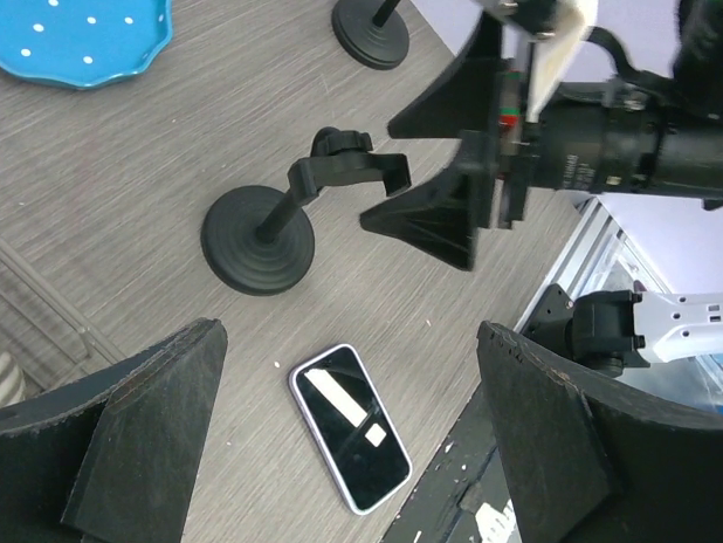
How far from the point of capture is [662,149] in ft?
0.695

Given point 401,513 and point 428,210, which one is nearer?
point 428,210

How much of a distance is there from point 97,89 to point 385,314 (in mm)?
358

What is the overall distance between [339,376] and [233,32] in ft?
1.301

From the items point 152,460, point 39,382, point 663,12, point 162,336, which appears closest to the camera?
point 152,460

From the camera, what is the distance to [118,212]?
404 millimetres

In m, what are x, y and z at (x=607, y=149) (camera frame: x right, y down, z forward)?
(0.118, -0.059, 0.219)

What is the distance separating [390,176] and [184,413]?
0.216 meters

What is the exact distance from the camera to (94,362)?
0.365 metres

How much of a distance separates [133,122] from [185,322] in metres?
0.198

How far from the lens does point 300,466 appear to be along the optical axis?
1.373 feet

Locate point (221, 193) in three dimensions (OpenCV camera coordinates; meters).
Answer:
(-0.139, -0.077, 0.455)

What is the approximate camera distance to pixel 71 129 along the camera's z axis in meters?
0.405

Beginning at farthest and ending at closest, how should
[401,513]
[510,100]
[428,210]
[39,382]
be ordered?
[401,513]
[39,382]
[428,210]
[510,100]

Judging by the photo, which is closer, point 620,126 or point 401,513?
point 620,126

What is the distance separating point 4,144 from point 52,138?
0.113 feet

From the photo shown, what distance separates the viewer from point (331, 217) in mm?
507

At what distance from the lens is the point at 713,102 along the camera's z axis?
0.184m

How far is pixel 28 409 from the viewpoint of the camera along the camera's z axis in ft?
0.246

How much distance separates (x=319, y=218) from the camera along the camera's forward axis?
0.500 meters

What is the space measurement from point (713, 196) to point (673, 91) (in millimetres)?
59

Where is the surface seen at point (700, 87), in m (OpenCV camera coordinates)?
(0.137, -0.074, 0.184)
